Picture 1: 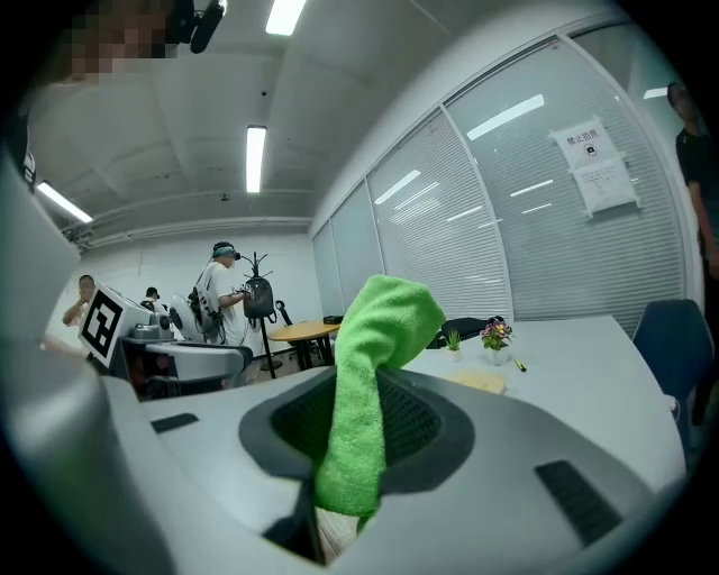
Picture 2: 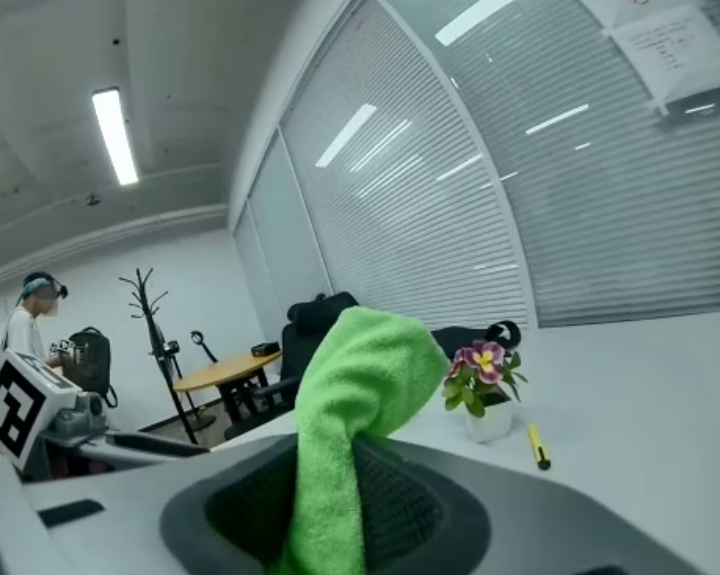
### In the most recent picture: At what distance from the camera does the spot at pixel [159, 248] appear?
approx. 2.63 m

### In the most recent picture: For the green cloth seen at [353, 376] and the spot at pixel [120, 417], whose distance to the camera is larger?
the spot at pixel [120, 417]

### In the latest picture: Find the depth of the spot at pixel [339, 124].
approx. 1.13 m

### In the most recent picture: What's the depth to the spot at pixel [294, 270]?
approx. 1.91 m

